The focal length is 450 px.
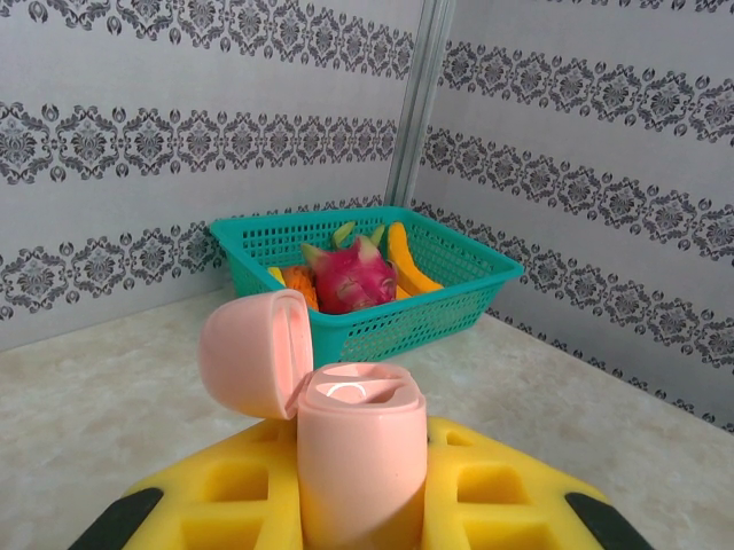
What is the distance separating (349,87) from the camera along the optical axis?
664 millimetres

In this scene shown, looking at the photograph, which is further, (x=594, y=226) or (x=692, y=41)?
(x=594, y=226)

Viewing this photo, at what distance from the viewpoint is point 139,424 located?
0.40 m

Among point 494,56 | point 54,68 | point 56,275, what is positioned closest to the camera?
point 54,68

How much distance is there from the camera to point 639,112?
58.1cm

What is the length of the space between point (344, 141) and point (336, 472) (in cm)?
68.4

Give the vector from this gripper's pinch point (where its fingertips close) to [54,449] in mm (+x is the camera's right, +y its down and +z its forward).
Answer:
(-245, 103, 263)

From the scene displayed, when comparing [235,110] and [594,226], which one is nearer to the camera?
[235,110]

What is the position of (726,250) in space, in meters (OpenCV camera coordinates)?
(0.457, -0.035, 0.555)

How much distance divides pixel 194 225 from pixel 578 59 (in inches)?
22.01

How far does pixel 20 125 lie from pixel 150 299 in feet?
0.76

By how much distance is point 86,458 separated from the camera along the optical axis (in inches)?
13.98

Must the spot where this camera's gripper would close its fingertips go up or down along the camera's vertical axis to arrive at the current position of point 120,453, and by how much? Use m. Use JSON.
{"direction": "down", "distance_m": 0.108}

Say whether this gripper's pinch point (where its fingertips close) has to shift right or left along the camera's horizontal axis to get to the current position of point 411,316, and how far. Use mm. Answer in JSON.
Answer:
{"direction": "right", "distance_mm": 57}

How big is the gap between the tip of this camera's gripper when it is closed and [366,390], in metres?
0.02

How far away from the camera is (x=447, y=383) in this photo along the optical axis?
0.53m

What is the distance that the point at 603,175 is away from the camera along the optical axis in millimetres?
626

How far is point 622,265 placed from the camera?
63.6cm

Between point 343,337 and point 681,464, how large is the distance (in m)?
0.38

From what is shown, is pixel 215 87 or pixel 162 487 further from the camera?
pixel 215 87

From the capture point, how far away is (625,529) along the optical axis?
0.06 meters

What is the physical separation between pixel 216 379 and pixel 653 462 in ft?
1.75

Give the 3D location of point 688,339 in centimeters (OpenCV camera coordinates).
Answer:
(44.6, 8.3, 60.3)

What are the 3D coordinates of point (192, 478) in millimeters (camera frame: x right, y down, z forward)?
(-25, 30, 66)

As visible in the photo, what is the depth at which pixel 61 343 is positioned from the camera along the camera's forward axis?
1.543 feet

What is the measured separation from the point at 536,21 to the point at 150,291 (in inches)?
25.18

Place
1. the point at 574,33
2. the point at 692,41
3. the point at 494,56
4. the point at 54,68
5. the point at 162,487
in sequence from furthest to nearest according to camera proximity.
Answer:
the point at 494,56 → the point at 574,33 → the point at 692,41 → the point at 54,68 → the point at 162,487
